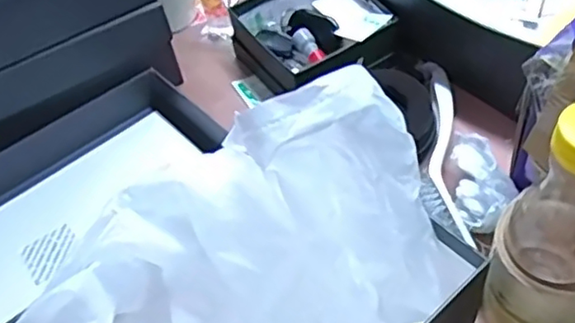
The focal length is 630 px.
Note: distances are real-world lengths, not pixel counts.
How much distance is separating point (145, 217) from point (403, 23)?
312 millimetres

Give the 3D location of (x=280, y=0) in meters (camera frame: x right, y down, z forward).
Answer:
(-0.005, -0.159, 0.633)

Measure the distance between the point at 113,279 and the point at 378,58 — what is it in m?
0.325

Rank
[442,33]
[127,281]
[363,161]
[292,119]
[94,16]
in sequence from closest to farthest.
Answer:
[292,119], [363,161], [127,281], [94,16], [442,33]

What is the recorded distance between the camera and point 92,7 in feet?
1.754

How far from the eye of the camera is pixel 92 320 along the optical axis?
1.208 feet

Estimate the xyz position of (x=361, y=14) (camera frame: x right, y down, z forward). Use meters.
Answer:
(0.072, -0.141, 0.602)

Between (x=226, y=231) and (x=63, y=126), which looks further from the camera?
(x=63, y=126)

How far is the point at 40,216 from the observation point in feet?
1.961

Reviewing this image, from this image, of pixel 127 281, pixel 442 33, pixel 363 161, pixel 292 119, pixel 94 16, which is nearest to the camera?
pixel 292 119

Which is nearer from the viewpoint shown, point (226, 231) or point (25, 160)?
point (226, 231)

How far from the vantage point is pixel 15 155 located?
1.805ft

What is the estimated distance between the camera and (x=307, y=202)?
342 mm

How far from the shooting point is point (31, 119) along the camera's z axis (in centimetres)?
55.1

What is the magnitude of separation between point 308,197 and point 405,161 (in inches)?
2.55

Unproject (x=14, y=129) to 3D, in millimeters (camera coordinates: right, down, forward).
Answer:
(-215, -25, 546)

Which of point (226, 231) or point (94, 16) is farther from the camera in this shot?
point (94, 16)

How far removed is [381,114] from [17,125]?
334mm

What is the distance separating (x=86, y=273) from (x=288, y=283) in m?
0.110

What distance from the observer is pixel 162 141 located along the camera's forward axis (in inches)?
25.23

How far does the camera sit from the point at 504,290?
15.50 inches

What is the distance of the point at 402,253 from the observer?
38.5 cm

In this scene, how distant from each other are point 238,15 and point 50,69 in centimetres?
17.7
